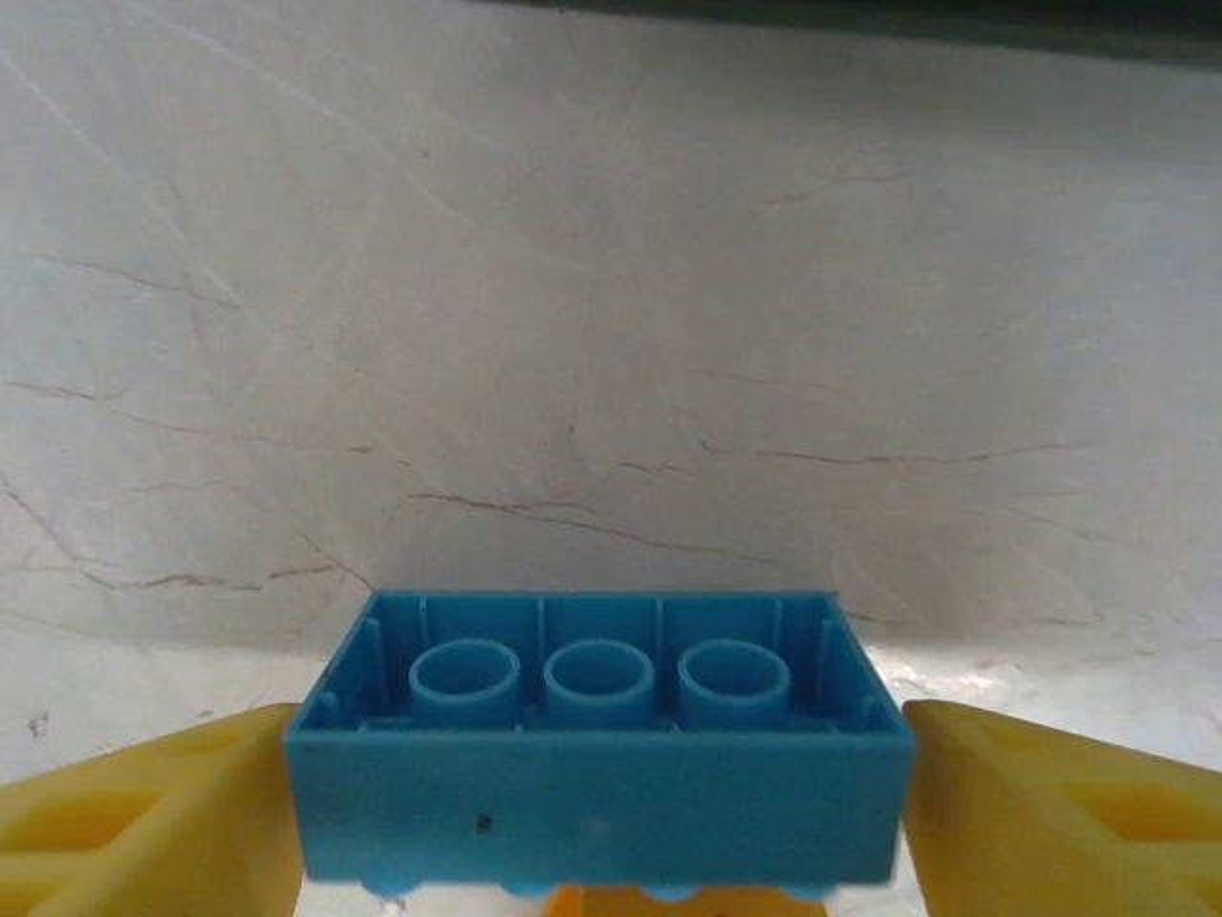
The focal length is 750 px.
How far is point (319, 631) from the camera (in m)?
0.106
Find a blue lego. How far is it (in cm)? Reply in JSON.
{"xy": [596, 765], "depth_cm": 7.4}
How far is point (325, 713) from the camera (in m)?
0.081
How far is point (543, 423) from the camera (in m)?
0.096
